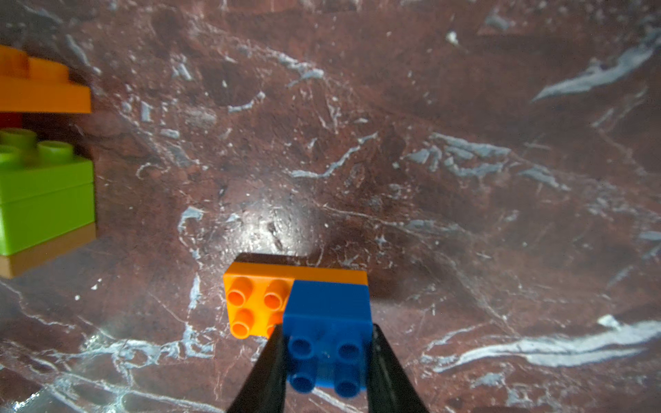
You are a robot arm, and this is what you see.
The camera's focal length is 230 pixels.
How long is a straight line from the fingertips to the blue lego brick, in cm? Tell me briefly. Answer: 1.8cm away.
